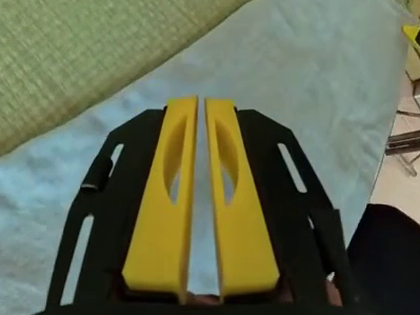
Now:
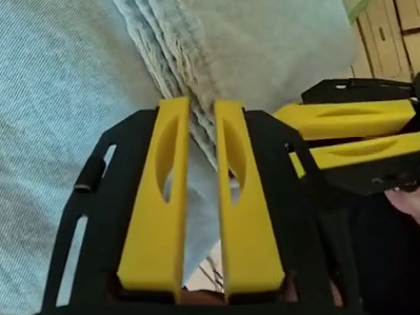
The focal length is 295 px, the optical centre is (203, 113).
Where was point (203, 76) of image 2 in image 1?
out of view
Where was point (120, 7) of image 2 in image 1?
out of view
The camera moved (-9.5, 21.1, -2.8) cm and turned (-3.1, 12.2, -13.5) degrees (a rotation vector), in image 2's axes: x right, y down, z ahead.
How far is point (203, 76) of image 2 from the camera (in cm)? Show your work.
Same point in image 1: out of view, so can't triangulate
Estimated depth ≈ 24.8 cm
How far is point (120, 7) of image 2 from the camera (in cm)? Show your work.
Same point in image 1: out of view, so can't triangulate
Estimated depth ≈ 20.9 cm
